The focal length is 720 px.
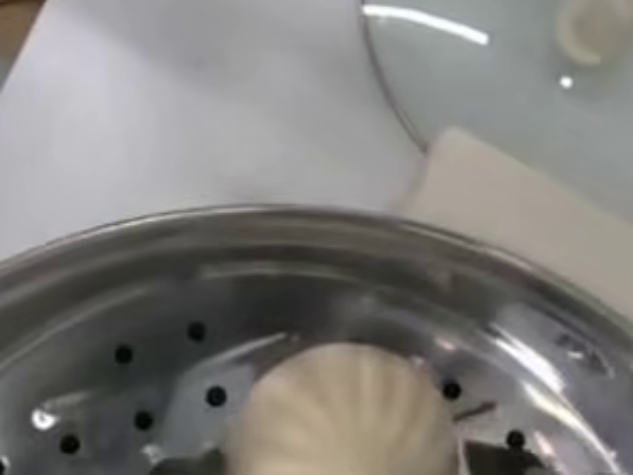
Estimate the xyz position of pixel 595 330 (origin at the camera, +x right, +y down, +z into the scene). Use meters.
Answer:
(0.072, 0.024, 0.183)

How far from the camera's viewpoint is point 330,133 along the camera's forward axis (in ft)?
1.311

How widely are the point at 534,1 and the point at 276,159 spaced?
175mm

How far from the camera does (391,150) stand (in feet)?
1.310

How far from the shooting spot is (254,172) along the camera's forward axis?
39.3 centimetres

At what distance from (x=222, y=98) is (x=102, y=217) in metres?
0.091

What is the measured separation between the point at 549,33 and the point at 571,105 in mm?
43

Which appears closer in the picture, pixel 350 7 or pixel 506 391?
pixel 506 391

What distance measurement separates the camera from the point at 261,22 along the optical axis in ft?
1.341

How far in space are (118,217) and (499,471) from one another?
257 millimetres

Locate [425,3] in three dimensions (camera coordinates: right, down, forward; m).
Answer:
(0.062, -0.130, 0.415)

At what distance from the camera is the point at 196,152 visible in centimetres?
39.3

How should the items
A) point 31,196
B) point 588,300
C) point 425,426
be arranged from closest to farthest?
1. point 588,300
2. point 425,426
3. point 31,196

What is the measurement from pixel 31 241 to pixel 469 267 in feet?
0.888

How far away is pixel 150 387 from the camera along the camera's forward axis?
24.4cm

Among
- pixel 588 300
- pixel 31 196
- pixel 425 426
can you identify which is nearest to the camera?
pixel 588 300

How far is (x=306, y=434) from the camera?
21.6cm

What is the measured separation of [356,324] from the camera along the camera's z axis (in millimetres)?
227

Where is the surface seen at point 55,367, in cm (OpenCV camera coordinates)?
(-8.1, 4.1, 22.1)

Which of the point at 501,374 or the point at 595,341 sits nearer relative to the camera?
the point at 595,341

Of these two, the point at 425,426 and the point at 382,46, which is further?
the point at 382,46

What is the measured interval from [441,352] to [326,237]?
0.225ft

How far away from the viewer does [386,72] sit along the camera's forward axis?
40.4 centimetres
